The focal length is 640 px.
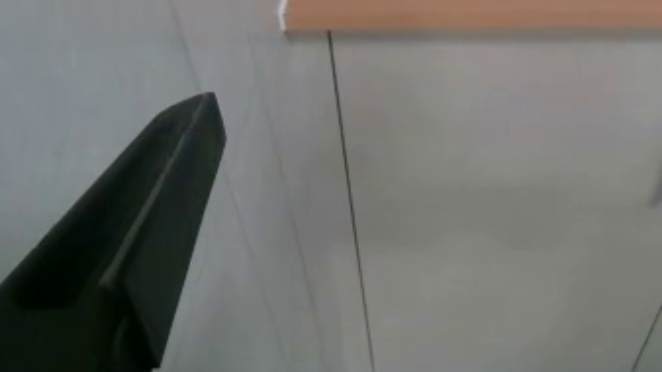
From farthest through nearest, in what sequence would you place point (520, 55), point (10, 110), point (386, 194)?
point (386, 194), point (520, 55), point (10, 110)

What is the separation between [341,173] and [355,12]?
0.199 m

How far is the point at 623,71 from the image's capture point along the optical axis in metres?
0.519

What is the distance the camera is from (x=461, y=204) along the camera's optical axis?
67.1cm

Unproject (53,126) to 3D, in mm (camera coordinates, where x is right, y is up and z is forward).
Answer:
(-85, 19, 208)

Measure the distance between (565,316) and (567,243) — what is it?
16.4 cm

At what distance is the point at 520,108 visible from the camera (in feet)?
1.843

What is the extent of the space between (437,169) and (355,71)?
148mm

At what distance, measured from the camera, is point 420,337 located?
891 millimetres

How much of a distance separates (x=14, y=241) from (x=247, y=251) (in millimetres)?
239

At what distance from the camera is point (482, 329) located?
34.08 inches

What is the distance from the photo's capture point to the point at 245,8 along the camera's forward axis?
39.7 cm

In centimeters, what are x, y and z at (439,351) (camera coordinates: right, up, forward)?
(15.7, -23.5, 91.8)

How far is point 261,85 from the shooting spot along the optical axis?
17.17 inches

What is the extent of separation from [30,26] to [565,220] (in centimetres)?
60.3

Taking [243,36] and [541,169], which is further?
[541,169]

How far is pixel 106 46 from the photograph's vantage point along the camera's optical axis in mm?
236

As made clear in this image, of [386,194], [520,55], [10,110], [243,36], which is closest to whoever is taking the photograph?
[10,110]

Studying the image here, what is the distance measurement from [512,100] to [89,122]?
41.1 centimetres

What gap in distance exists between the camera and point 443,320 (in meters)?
0.851

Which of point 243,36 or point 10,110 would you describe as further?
point 243,36

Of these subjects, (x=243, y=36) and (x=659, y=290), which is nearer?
(x=243, y=36)

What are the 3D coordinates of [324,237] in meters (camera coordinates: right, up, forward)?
(-0.006, -0.054, 0.699)
